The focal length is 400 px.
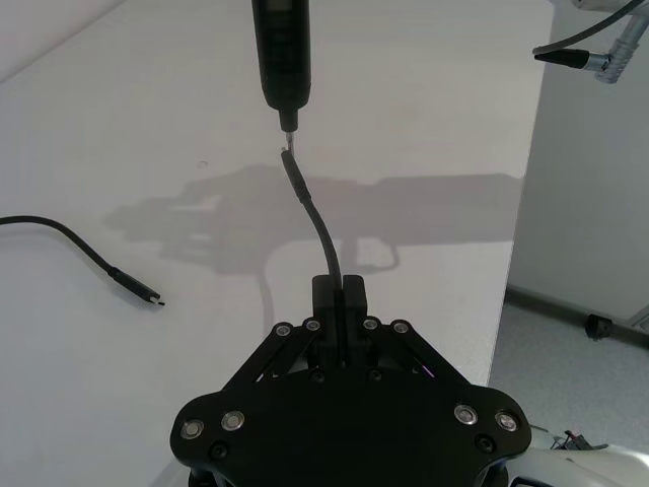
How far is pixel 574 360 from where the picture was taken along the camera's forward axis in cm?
98.8

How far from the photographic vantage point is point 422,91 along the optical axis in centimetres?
37.9

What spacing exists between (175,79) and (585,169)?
2.439 feet

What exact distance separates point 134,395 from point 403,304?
0.16 m

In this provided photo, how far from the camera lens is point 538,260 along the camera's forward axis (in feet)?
3.22

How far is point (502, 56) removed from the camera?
40.9cm

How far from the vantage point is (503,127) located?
0.34m

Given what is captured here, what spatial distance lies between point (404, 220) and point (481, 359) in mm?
107

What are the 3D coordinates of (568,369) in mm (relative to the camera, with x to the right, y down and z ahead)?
(604, 307, 976)

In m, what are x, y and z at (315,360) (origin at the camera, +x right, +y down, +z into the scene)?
(-0.003, 0.042, 0.144)

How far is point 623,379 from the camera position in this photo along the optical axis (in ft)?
3.12

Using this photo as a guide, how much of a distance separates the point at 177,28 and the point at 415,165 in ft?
1.29

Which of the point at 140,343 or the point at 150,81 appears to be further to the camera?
the point at 150,81

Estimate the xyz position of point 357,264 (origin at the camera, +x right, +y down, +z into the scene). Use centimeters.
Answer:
(2.2, 1.2, 26.2)

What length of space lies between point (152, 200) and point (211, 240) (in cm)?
7.0

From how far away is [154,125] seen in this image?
0.38 meters

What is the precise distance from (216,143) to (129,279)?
148 millimetres

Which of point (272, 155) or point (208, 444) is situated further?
point (272, 155)

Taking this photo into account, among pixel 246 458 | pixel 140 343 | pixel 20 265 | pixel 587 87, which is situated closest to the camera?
pixel 246 458

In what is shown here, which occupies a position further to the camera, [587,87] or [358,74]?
[587,87]

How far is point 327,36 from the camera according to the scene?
0.46m

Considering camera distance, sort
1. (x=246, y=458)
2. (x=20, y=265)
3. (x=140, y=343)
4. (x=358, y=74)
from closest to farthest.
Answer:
(x=246, y=458) < (x=140, y=343) < (x=20, y=265) < (x=358, y=74)

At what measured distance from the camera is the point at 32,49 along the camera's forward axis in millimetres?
479
